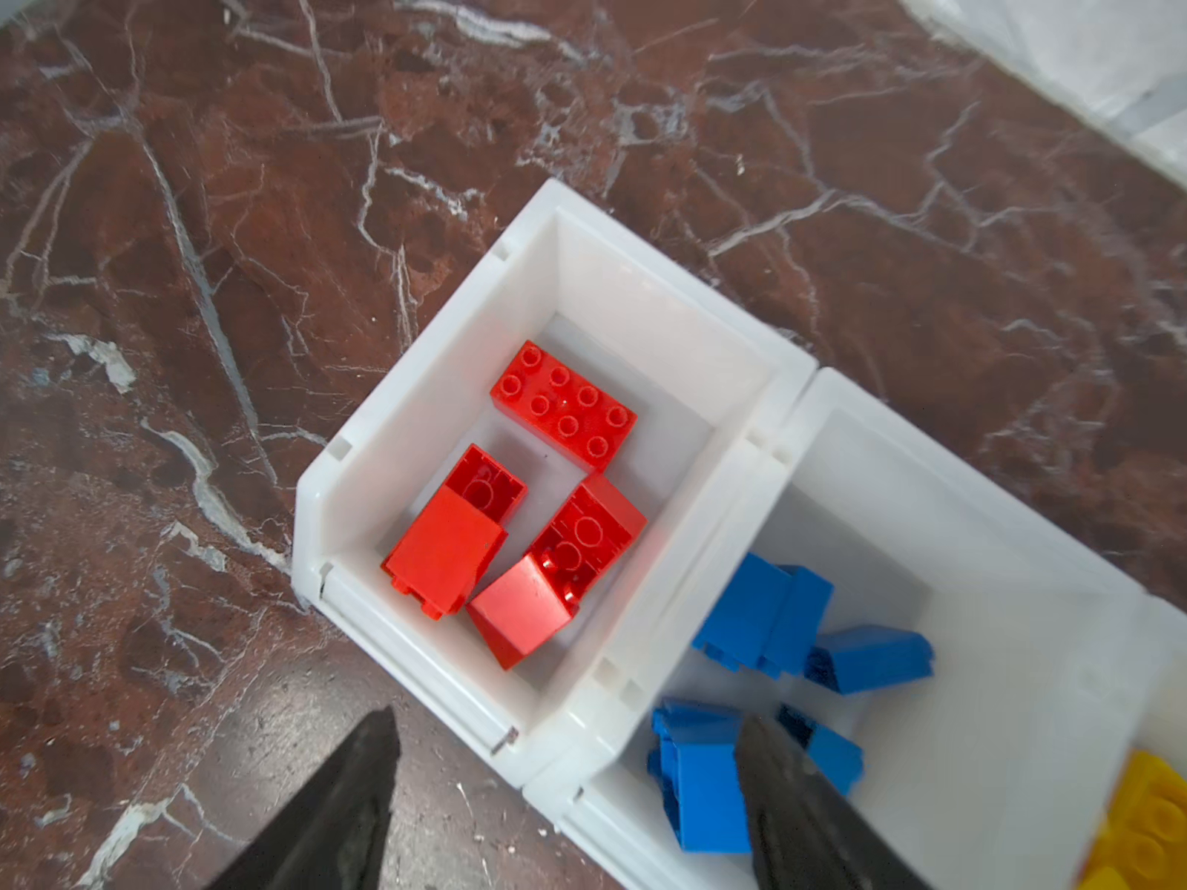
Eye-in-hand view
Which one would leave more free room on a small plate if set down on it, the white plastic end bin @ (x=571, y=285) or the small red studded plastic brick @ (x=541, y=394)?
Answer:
The small red studded plastic brick.
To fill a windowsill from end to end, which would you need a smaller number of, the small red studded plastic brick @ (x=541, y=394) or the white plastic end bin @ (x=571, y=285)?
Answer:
The white plastic end bin.
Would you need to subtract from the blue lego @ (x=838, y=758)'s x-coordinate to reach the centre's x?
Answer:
Yes.
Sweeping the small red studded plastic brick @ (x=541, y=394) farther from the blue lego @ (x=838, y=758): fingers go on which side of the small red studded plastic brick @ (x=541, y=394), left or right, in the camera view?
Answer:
Right.
